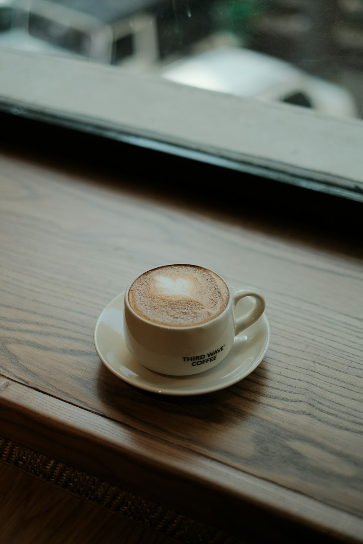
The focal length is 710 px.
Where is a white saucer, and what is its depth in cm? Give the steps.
Pixel: (178, 384)
Opposite edges: (97, 350), (260, 362)
Size in pixels = √((260 - 97)² + (362 - 350)²) = 163 px
True size ≈ 13.8 cm
Depth = focal length × true size / size in pixels = 710 × 13.8 / 163 = 60.1 cm
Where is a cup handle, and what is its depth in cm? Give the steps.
Pixel: (252, 312)
Opposite edges: (238, 333), (253, 287)
Size in pixels = √((253 - 238)² + (333 - 287)²) = 48 px
True size ≈ 4.2 cm
Depth = focal length × true size / size in pixels = 710 × 4.2 / 48 = 62.1 cm
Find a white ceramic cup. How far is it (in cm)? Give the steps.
Pixel: (184, 334)
Opposite edges: (123, 328), (264, 305)
Size in pixels = √((264 - 123)² + (328 - 305)²) = 143 px
True size ≈ 11.5 cm
Depth = focal length × true size / size in pixels = 710 × 11.5 / 143 = 57.1 cm
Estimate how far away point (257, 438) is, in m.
0.572
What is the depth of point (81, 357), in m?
0.640
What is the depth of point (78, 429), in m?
0.576
